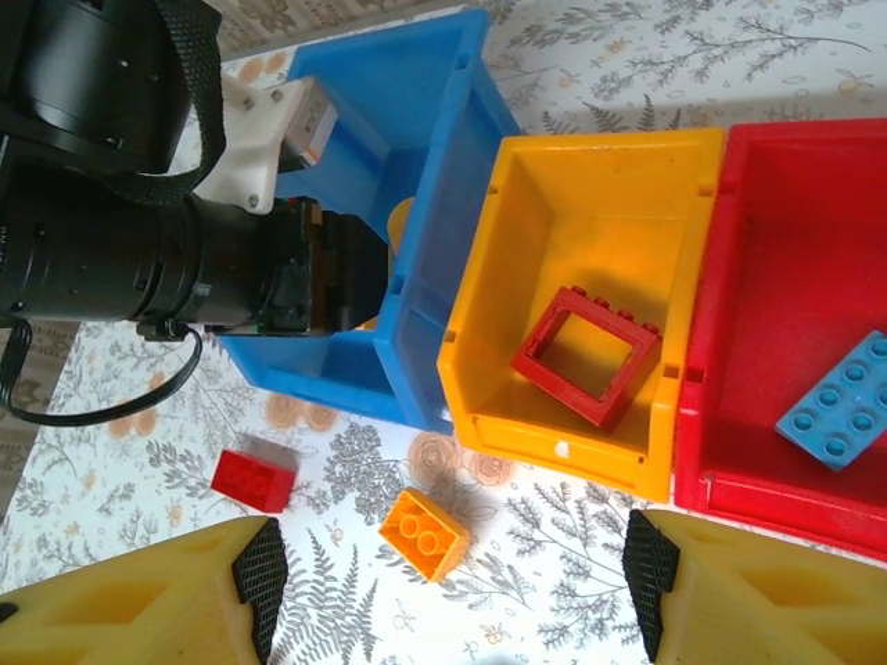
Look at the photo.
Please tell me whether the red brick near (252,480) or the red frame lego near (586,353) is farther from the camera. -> the red brick
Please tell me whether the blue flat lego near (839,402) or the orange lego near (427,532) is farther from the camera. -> the orange lego
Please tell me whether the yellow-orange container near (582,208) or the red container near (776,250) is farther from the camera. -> the yellow-orange container
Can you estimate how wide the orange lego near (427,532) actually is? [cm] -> 5.2 centimeters
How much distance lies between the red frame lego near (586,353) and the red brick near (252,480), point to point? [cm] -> 26.1 centimeters
